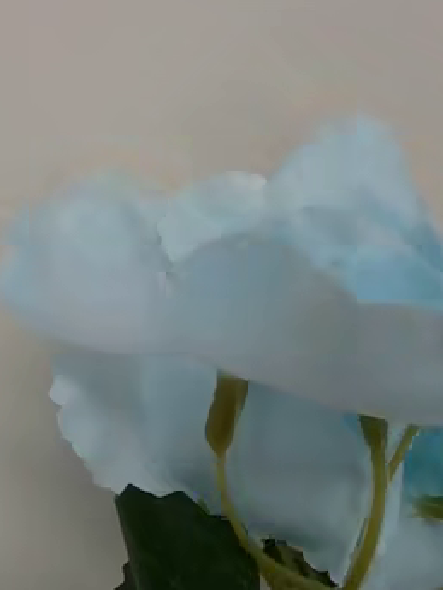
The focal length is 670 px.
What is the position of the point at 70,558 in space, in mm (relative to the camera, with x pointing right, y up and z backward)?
(-40, -70, -172)

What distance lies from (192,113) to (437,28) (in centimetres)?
8.2

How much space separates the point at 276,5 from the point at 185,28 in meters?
0.03

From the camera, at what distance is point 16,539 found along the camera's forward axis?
0.17 meters

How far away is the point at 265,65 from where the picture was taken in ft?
0.62

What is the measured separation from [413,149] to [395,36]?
33mm

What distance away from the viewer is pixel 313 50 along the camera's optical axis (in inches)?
7.63

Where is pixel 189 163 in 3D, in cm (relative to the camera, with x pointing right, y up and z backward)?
(-0.9, 3.5, -18.2)

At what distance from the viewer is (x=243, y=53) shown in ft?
0.61

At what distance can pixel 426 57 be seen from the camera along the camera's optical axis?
0.20 m

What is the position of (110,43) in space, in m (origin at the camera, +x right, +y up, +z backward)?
(-0.028, 0.063, -0.176)

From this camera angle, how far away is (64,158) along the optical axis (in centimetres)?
17.2

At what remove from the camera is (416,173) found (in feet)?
0.67

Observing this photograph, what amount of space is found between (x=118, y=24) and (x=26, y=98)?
3.1 cm

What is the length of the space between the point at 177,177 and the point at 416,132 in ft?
0.25

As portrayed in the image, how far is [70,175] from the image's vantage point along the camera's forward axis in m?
0.17

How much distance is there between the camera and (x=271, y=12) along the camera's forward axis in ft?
0.62
